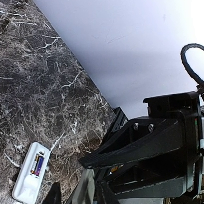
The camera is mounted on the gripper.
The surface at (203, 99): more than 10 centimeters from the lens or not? Yes.
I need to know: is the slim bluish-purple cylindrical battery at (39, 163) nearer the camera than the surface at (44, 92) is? Yes.
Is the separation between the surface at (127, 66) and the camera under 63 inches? Yes.
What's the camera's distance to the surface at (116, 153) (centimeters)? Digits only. 11.3
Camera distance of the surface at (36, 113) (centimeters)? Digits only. 39.4
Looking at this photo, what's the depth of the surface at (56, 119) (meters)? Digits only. 0.442
